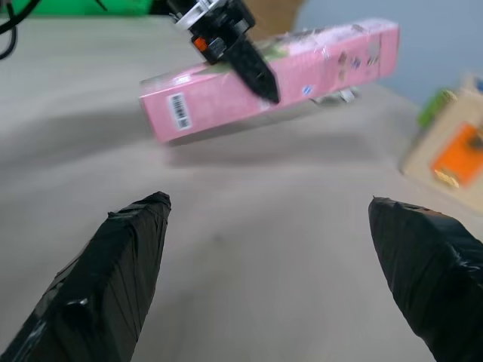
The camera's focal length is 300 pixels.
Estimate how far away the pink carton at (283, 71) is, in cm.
30.1
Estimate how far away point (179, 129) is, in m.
0.294
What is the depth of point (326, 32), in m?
0.313
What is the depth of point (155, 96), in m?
0.275
